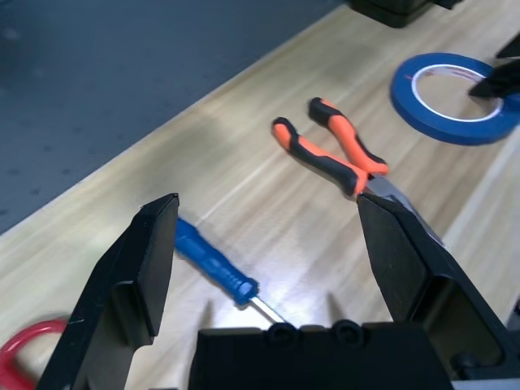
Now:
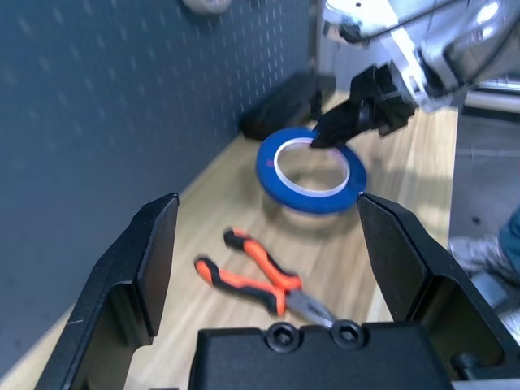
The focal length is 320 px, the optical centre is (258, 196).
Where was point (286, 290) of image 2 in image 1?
[369, 173]
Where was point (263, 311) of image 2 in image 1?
[338, 188]
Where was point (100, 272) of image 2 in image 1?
on the gripper
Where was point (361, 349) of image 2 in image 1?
on the gripper
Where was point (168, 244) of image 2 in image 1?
on the gripper
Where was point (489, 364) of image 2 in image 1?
on the gripper
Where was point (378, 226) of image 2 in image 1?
on the gripper
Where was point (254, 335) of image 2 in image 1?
on the gripper
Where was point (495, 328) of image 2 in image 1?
on the gripper
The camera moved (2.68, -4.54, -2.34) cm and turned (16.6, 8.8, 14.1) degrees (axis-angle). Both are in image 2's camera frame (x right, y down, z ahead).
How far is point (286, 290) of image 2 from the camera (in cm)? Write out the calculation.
Match in image 1: (369, 173)
Lens distortion: small
Corrected for the turn = (369, 173) rotated by (-16.6, -8.8, -14.1) degrees = (320, 245)
Disparity in y = 245 - 290 = -45 px
Pixels from centre = 245 - 196 = 49 px
Depth = (focal length · move down - pixels from centre · move ahead) / disparity = (320 · (-4.54) - 49 · (-2.34)) / (-45) = (-1452.8 - (-114.66)) / (-45) = -1338.14 / (-45) = 29.7 cm
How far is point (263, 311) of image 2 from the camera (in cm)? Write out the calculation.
Match in image 1: (338, 188)
Lens distortion: small
Corrected for the turn = (338, 188) rotated by (-16.6, -8.8, -14.1) degrees = (296, 267)
Disparity in y = 267 - 311 = -44 px
Pixels from centre = 267 - 196 = 71 px
Depth = (focal length · move down - pixels from centre · move ahead) / disparity = (320 · (-4.54) - 71 · (-2.34)) / (-44) = (-1452.8 - (-166.14)) / (-44) = -1286.66 / (-44) = 29.2 cm
